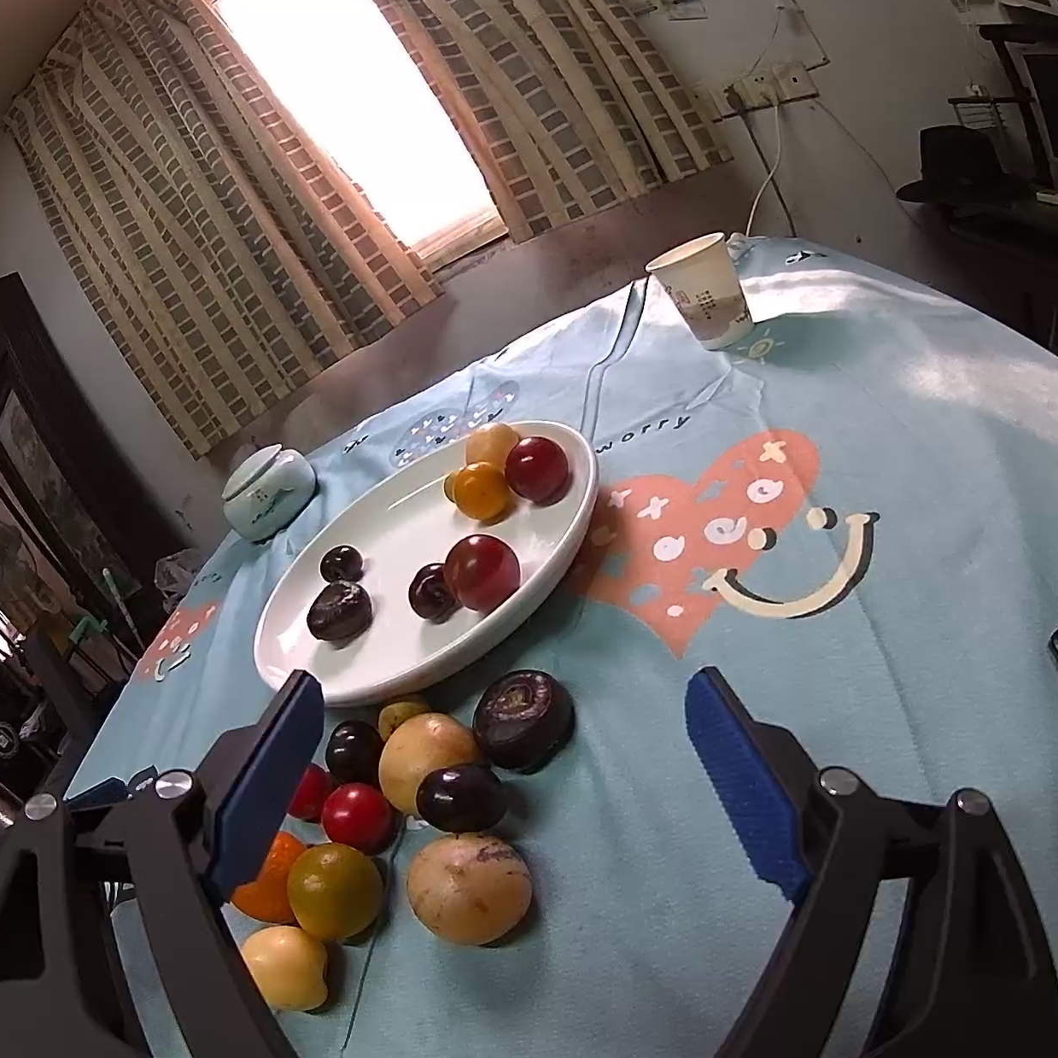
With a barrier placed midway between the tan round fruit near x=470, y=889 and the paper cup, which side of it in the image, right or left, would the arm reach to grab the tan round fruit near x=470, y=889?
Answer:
left
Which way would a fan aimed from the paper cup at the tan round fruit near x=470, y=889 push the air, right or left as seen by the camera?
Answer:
left
